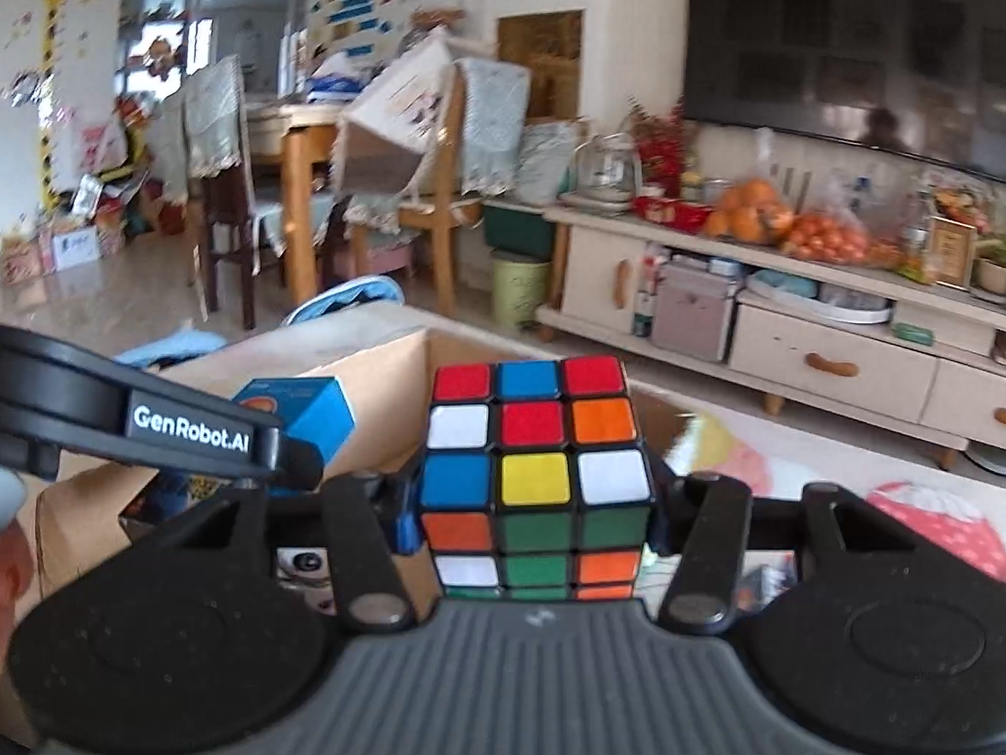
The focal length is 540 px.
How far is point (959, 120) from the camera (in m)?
1.01
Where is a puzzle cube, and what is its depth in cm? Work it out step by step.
Pixel: (535, 500)
Endpoints: (419, 489), (650, 474)
Apparent size = sqrt((650 - 419)**2 + (489 - 474)**2) = 231 px
Real size ~ 4.4 cm
Depth = focal length * real size / apparent size = 540 * 4.4 / 231 = 10.3 cm
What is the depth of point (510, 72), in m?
1.59
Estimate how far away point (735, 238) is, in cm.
126.2
